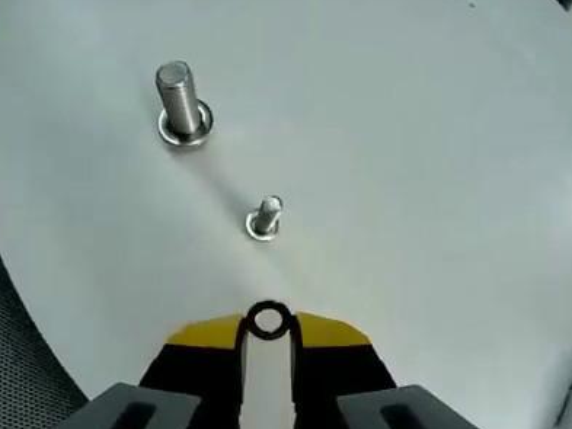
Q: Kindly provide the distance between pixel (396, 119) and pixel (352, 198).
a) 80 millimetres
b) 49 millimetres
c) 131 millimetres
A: a
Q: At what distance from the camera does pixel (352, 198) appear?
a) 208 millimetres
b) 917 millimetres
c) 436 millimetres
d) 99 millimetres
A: a
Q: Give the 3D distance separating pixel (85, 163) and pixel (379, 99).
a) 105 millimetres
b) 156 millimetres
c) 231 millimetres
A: c
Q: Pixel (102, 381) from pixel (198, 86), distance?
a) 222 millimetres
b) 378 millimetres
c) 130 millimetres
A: a
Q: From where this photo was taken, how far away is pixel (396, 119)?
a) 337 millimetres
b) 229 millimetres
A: b
